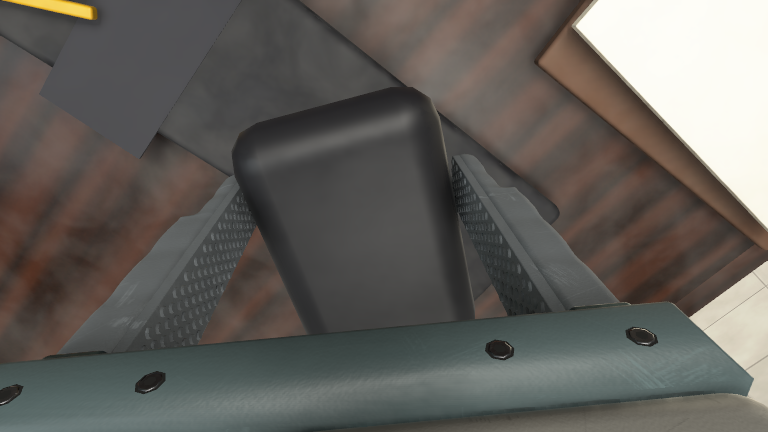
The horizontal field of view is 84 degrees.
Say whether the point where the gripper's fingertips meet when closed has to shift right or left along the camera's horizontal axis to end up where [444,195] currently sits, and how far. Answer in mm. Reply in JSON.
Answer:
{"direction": "right", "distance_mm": 40}

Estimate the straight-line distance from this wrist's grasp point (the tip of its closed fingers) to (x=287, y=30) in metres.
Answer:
0.15

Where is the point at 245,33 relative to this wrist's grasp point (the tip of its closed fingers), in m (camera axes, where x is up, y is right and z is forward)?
(0.111, -0.080, 0.084)

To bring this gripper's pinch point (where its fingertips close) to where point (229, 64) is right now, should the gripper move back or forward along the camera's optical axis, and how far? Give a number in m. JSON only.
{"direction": "forward", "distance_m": 0.092}

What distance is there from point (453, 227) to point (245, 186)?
91mm

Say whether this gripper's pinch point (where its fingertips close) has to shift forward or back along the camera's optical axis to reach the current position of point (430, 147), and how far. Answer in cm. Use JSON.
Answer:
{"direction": "back", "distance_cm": 3.8}

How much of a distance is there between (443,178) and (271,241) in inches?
3.11

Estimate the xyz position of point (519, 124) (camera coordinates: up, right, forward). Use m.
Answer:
(0.075, 0.111, 0.351)

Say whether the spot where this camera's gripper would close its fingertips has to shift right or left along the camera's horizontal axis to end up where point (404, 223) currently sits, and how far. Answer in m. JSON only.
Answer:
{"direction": "right", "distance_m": 0.023}

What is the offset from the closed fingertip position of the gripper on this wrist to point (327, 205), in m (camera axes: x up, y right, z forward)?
(-0.009, -0.009, -0.032)

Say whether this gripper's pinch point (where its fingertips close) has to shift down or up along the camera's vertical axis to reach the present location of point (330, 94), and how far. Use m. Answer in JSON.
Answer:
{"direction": "up", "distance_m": 0.075}

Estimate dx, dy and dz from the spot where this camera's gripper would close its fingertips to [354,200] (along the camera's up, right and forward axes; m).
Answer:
(-0.007, 0.002, -0.032)

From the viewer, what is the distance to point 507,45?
32.4cm

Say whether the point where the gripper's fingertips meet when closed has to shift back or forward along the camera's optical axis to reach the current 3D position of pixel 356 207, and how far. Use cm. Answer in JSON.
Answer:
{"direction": "back", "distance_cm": 3.1}

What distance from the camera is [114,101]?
0.30 meters

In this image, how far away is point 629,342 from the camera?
7.1 centimetres

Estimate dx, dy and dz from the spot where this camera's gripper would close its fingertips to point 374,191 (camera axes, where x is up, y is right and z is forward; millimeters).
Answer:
(-4, 11, -34)

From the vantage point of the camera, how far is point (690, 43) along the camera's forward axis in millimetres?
300

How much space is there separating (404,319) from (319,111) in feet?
0.35

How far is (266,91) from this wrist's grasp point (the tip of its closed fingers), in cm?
14.5
